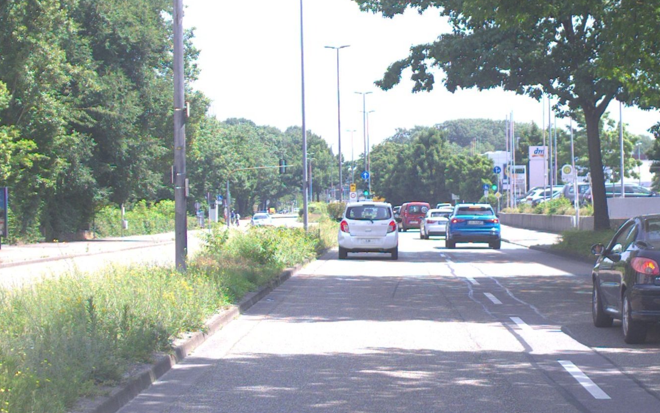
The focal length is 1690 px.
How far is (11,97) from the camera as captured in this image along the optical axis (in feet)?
204

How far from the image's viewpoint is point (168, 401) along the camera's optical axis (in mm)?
13291

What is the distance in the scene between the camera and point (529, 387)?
1477 cm

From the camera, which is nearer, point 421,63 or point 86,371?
point 86,371

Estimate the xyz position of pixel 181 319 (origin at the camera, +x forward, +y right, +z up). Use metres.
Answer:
(17.11, -1.50, -1.13)

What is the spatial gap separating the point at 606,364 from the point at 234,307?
590 cm

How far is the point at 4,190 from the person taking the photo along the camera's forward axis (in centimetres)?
6902

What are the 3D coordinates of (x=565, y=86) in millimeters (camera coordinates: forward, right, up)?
(46597, 6508, 3301)

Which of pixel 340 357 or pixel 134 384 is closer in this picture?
pixel 134 384

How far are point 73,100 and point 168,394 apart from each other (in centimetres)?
6479

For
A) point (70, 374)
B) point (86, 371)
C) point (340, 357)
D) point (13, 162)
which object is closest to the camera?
point (70, 374)

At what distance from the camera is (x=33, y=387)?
11052 mm

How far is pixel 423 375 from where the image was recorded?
15588 millimetres

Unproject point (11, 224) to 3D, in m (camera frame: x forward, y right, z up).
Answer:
(64.54, -12.10, -0.65)

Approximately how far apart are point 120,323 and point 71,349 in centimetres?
169

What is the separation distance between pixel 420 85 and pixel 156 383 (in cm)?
3599

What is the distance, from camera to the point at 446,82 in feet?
163

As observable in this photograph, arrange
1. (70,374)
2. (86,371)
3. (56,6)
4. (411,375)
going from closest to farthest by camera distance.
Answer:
1. (70,374)
2. (86,371)
3. (411,375)
4. (56,6)

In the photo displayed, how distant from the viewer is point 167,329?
649 inches

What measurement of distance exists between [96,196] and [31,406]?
232 ft

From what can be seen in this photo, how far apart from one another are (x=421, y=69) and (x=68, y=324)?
3403 centimetres

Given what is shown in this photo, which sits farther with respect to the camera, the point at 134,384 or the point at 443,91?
the point at 443,91

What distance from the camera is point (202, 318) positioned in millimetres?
17538
